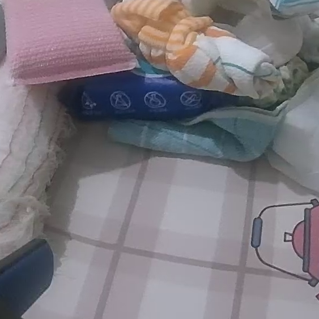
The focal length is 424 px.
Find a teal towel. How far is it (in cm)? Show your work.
Location: (191, 140)
Edge pixels: (112, 139), (275, 133)
Apparent span = √((275 − 112)² + (139 − 133)²) = 163 px
True span ≈ 12.0 cm
Distance = focal length × true span / apparent span = 424 × 12.0 / 163 = 31.2 cm
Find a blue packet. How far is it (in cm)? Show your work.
Location: (140, 97)
Edge pixels: (148, 64), (148, 119)
Apparent span = 119 − 64 = 55 px
True span ≈ 4.0 cm
Distance = focal length × true span / apparent span = 424 × 4.0 / 55 = 30.8 cm
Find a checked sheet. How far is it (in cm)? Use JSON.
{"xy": [162, 228], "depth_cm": 27.4}
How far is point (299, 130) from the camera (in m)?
0.29
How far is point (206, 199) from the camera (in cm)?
29.1
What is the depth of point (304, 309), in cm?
23.8
